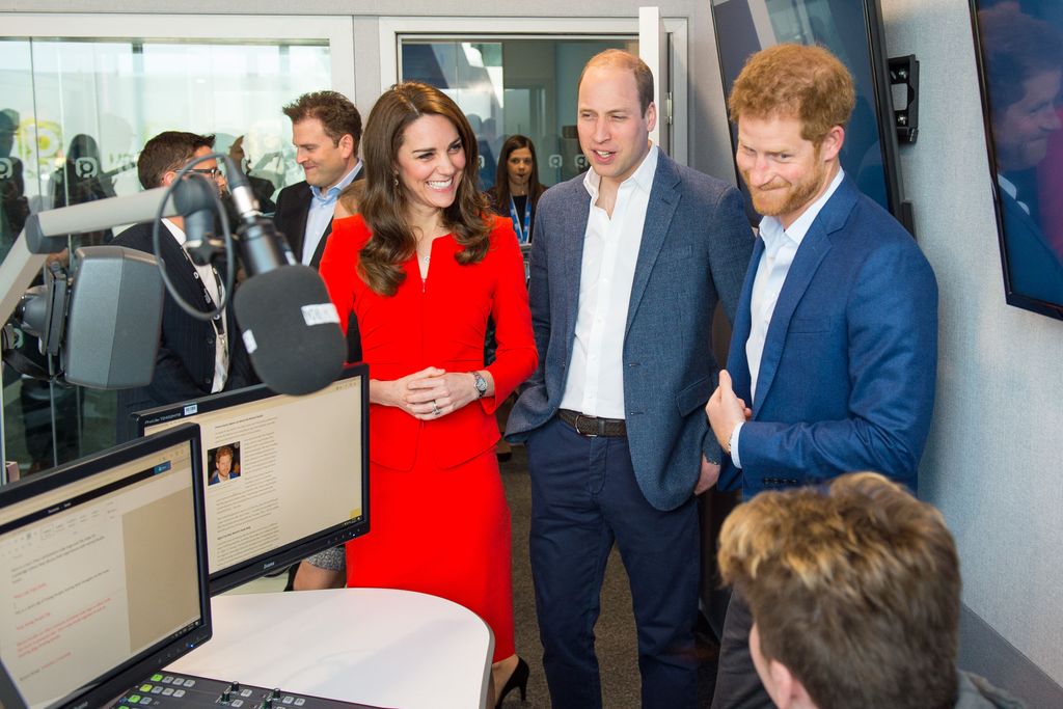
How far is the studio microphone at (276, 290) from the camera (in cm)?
91.2
